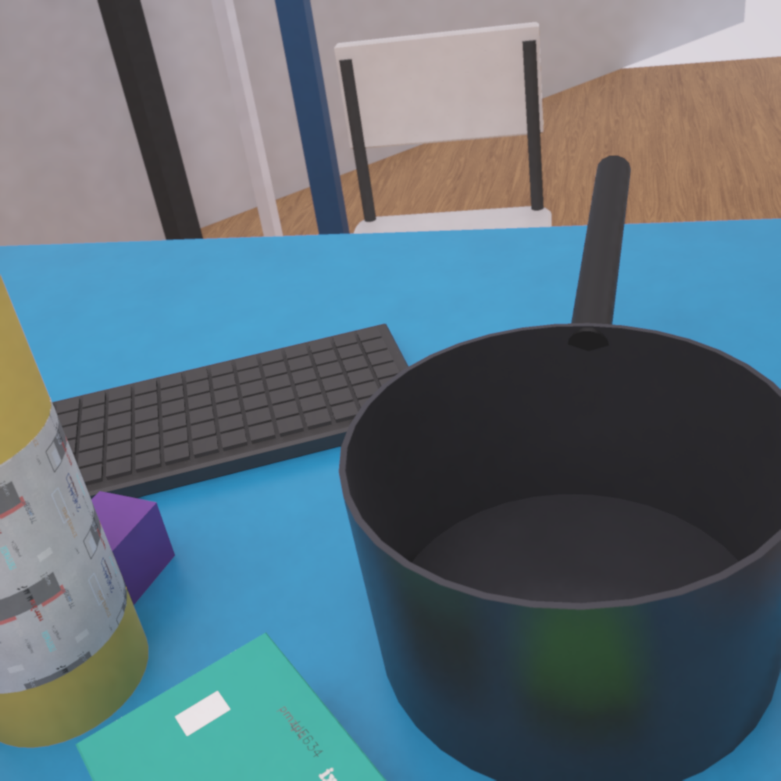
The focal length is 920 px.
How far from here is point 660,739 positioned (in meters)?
0.363

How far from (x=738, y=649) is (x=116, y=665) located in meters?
0.285

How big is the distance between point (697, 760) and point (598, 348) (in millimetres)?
203

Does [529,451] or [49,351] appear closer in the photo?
[529,451]

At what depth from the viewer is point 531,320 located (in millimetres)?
721

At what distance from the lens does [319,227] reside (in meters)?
2.629

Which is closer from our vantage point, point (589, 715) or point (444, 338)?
point (589, 715)

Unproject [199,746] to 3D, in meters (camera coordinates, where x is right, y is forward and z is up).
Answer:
(-0.076, 0.365, -0.141)

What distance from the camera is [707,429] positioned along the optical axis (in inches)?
18.32

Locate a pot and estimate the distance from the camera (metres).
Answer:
(575, 516), 0.521 metres

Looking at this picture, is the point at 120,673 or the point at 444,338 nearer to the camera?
the point at 120,673

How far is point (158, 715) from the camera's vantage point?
0.381m

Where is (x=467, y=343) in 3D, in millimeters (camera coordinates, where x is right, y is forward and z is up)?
(40, 479, 25)

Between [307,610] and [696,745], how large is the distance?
20.9cm

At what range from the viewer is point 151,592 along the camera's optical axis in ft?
1.710

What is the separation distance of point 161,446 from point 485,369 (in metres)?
0.246

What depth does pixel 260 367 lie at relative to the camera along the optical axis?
0.688m

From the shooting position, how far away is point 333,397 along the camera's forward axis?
63.5cm
